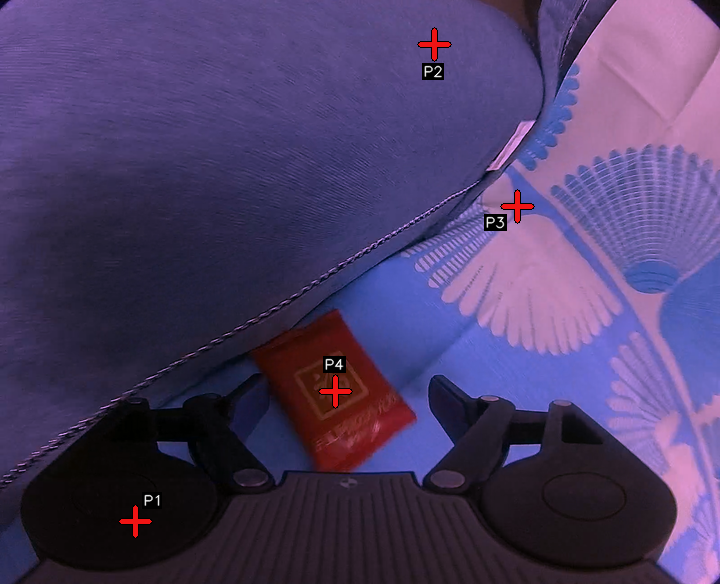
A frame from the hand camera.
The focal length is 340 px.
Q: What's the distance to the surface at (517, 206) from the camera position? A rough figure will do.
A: About 263 mm
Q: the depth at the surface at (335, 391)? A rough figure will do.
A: About 159 mm
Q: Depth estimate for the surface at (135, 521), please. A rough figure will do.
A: About 41 mm
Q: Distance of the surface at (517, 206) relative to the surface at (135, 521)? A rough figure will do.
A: About 315 mm
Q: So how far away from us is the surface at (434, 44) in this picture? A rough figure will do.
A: About 103 mm
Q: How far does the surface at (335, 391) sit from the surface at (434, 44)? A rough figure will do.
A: About 163 mm
